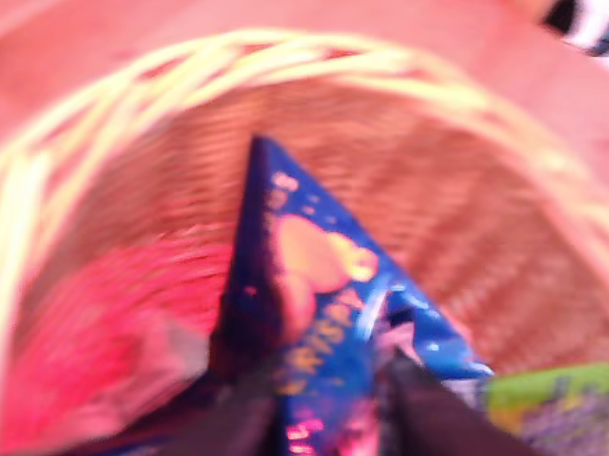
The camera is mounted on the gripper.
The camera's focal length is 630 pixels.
Operator: How much further away from here is the surface at <145, 89> than the surface at <260, 277> (cm)?
Robot: 5.0
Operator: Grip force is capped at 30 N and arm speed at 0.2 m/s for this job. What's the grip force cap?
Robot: The grip force is capped at 30 N.
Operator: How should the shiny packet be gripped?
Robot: Gently, without crushing the contents.
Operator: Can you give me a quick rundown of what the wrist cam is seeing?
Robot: The view is blurry and reddish, looking down into a woven basket. A shiny blue printed bag is in the middle, between dark shapes at the bottom edge that are probably the gripper. There's also something green and purple at the lower right and a pinkish-red patch on the left.
Operator: From the camera's point of view, is the surface at <150, 22> or the blue printed bag at <314, 306> farther away?
Robot: surface at <150, 22>
